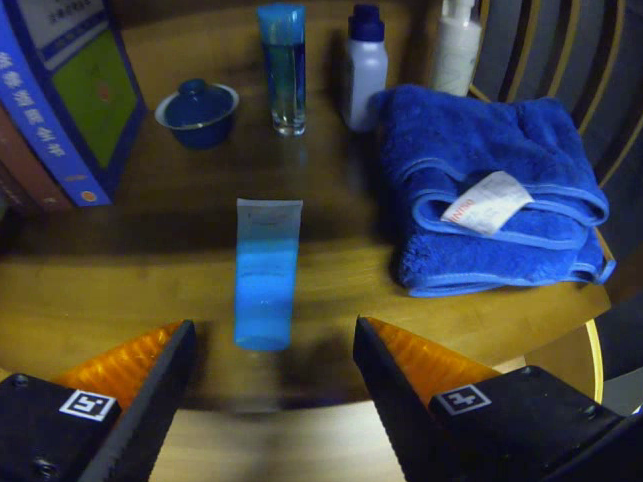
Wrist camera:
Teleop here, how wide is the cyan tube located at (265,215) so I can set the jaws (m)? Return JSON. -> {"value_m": 0.04}
